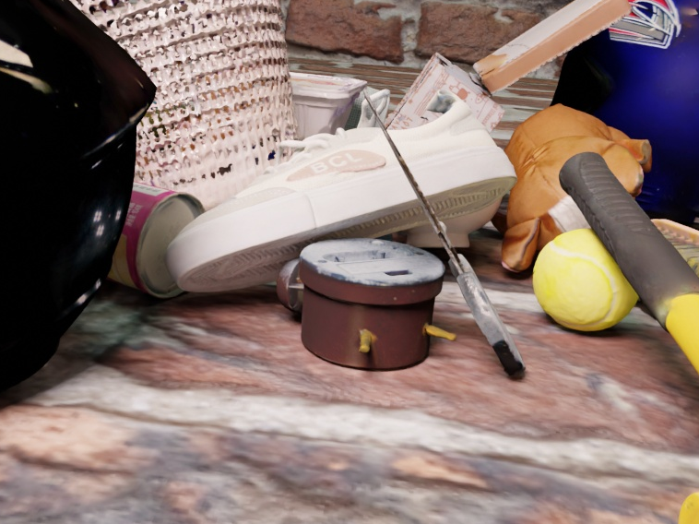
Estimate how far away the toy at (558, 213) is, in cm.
68.7
